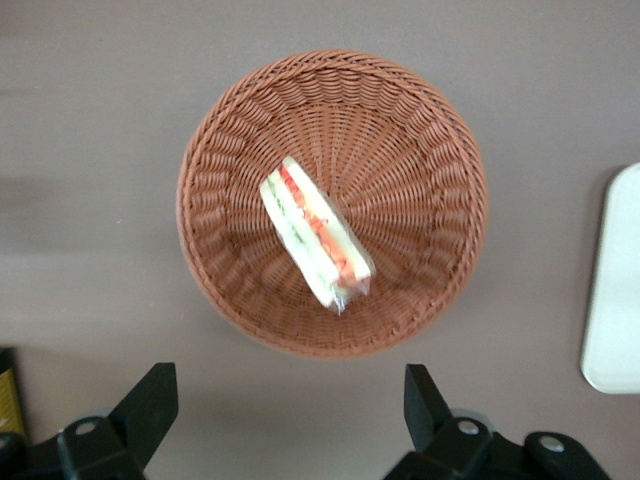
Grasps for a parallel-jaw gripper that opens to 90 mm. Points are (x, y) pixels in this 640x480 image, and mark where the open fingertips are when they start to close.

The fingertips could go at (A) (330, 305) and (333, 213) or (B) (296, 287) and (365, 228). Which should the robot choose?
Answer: B

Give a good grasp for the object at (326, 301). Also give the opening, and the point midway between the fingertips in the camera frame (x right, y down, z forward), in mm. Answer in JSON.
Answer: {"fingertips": [[297, 280], [359, 229]], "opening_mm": 69, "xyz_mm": [5, 8, 330]}

